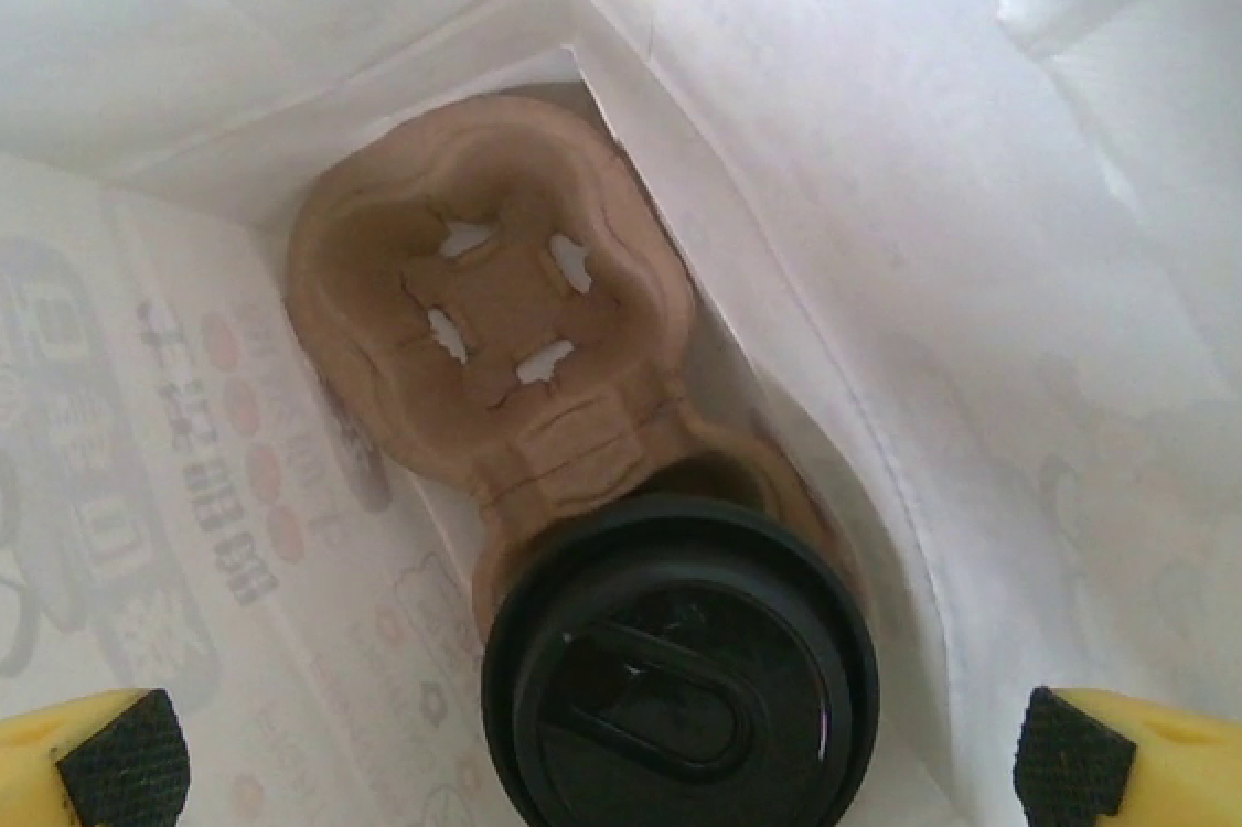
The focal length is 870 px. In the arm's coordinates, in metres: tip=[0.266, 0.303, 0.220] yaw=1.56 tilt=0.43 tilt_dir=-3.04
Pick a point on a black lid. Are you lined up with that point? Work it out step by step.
Black lid: at (673, 645)
Going straight down, the gripper lands at: (620, 566)
Error right in the image ≈ 0.011 m
Error up in the image ≈ -0.017 m
Image right, in the arm's axes = (cos(yaw), sin(yaw)) = (cos(1.56), sin(1.56)) = (0.011, 1.000)
Image up, in the arm's axes = (-sin(yaw), cos(yaw)) = (-1.000, 0.011)
Move = error right × image right + error up × image up = 0.011 × (0.011, 1.000) + (-0.017) × (-1.000, 0.011) = (0.017, 0.011) m
Target = tip + move = (0.266, 0.303) + (0.017, 0.011) = (0.283, 0.314) m
Length of the move = √(0.017² + 0.011²) = 0.02025 m
Lined up (within 0.02 m)? 0.02025 ≥ 0.02, so no
